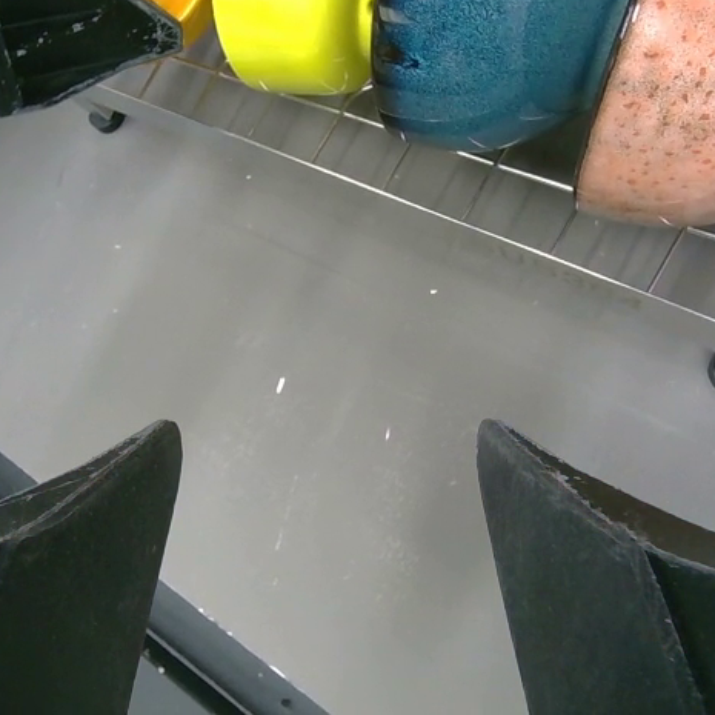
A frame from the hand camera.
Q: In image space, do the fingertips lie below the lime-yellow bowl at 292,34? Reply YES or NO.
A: YES.
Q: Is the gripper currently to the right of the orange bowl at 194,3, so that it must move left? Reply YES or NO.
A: YES.
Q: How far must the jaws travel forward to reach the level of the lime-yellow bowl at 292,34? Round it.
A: About 15 cm.
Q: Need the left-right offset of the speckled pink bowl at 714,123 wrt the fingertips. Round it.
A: 9 cm right.
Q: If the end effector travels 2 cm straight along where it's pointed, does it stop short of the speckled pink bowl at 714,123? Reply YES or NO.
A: YES.
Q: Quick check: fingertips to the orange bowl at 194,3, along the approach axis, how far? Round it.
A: About 21 cm.
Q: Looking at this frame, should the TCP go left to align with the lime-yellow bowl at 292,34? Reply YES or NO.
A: YES.
